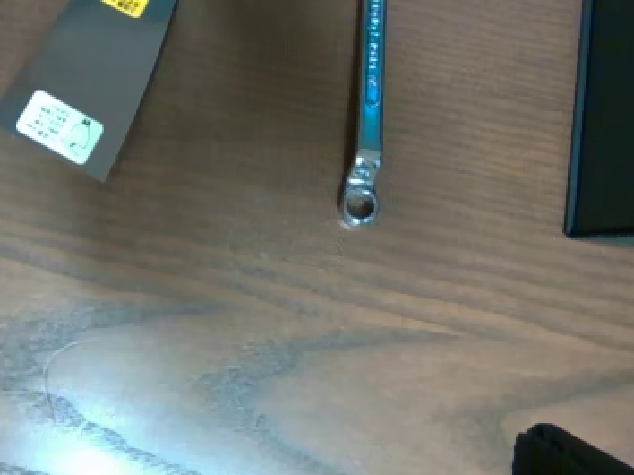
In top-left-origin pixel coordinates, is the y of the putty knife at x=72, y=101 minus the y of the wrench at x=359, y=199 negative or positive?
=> negative
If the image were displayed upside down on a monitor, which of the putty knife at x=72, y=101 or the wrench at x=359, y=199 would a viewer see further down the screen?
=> the putty knife
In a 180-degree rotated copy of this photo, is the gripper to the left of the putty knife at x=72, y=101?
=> yes
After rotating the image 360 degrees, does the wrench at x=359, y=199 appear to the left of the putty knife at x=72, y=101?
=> no
